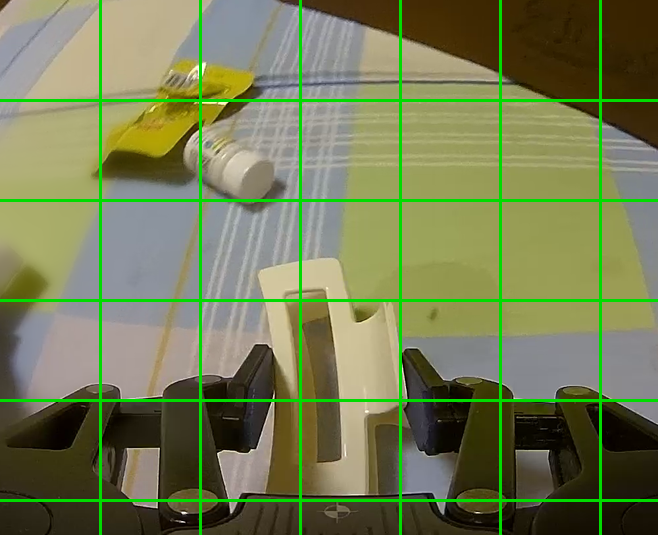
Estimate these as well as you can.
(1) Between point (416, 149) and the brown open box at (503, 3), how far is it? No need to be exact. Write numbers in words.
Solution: Four inches
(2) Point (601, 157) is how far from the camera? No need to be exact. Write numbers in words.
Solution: Ten inches
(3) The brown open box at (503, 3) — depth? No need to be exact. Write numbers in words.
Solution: Ten inches
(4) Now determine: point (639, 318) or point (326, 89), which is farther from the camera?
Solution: Point (326, 89)
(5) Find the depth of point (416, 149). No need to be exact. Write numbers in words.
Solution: Ten inches
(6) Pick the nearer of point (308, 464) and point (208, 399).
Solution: Point (208, 399)
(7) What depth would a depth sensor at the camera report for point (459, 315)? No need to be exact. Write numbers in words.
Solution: Eight inches
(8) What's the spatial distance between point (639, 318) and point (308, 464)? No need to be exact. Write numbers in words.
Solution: Six inches
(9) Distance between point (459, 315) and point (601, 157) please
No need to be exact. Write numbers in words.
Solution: Five inches
